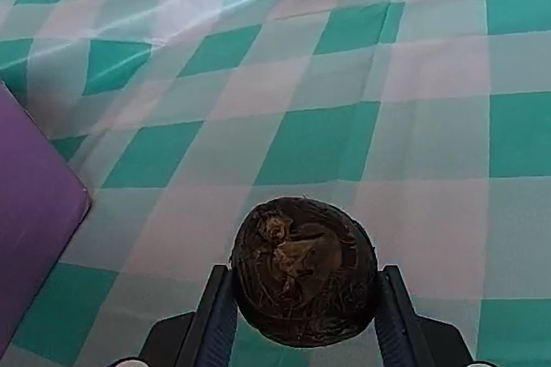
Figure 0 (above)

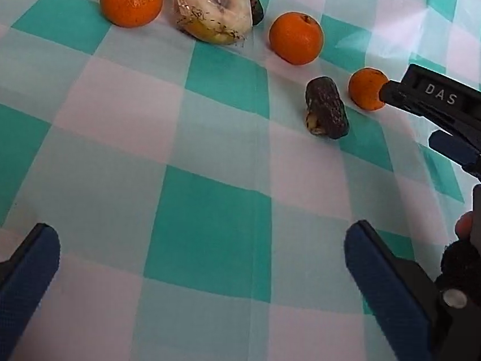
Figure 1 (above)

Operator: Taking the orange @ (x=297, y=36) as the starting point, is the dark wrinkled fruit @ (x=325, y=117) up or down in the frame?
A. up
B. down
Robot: B.
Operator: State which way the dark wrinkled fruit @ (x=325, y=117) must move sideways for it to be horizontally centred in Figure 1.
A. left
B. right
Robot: A.
